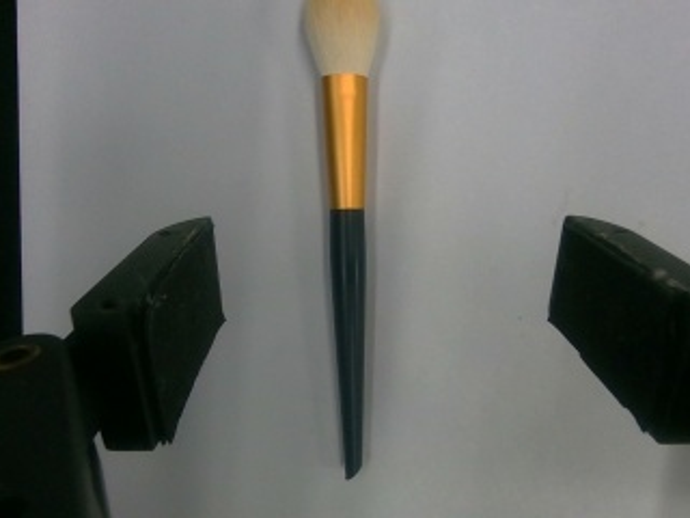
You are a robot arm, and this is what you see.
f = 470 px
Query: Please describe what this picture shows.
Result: A brush with pale bristles, a gold-coloured collar and a dark tapered handle lies on a light grey surface between the open black jaws of a gripper.
Query: How far is the brush @ (348, 206) from where the picture was taken? Answer in a sentence.
Result: From the viewpoint of this photo, the brush @ (348, 206) is 164 mm away.
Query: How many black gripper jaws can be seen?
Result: Two
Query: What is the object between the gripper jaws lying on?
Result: A plain pale grey surface
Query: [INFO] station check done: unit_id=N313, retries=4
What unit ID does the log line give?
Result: N313
Query: How far are the point at (561, 63) and the brush @ (348, 206) from each other? Tell me briefly.
Result: The point at (561, 63) and the brush @ (348, 206) are 98 mm apart.
Query: Distance of the point at (488, 277) from the lens? Tell me briefly.
Result: The depth of the point at (488, 277) is 181 mm.
Query: depth of the point at (561, 63)
Answer in a sentence.
Result: The camera is separated from the point at (561, 63) by 174 mm.
